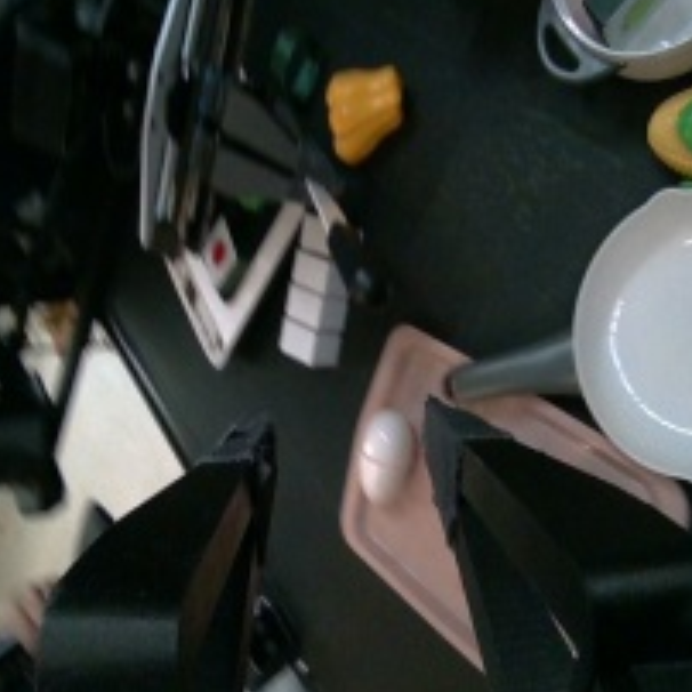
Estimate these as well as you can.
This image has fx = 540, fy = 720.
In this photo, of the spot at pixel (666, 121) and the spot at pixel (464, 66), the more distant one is the spot at pixel (464, 66).
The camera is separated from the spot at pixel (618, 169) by 33.3 cm.
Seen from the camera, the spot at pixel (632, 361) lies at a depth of 31.7 cm.
